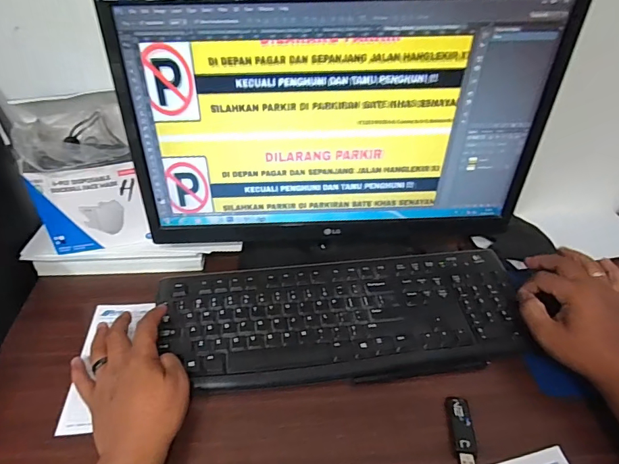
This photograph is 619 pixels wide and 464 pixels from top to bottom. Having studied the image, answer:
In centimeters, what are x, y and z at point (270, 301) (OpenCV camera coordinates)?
(-4.8, 8.4, 49.6)

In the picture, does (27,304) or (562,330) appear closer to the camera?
(562,330)

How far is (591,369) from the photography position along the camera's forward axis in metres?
0.421

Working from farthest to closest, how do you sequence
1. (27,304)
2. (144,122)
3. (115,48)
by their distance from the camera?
(27,304) → (144,122) → (115,48)

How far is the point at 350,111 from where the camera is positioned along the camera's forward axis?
1.420ft

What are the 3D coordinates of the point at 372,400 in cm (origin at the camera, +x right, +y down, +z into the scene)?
(6.5, 17.5, 43.4)

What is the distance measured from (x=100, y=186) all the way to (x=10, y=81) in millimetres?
162

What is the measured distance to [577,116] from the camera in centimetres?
73.1

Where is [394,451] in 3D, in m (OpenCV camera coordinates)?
(0.081, 0.211, 0.400)

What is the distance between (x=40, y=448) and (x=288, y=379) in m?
0.249

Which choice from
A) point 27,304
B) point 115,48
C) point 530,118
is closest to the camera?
point 115,48

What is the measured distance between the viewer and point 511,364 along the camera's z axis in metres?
0.472

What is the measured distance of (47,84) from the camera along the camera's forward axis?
1.568 feet

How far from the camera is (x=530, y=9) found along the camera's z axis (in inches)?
15.69

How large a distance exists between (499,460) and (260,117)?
40.3 cm

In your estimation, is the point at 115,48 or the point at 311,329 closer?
the point at 115,48

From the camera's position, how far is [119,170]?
472mm

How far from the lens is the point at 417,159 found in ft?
1.552

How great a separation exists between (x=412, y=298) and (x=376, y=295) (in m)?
0.045

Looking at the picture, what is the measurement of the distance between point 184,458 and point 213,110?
0.339 meters

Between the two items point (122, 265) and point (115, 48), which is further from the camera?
point (122, 265)

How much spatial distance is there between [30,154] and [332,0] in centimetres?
34.3

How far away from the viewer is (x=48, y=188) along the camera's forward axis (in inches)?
18.03
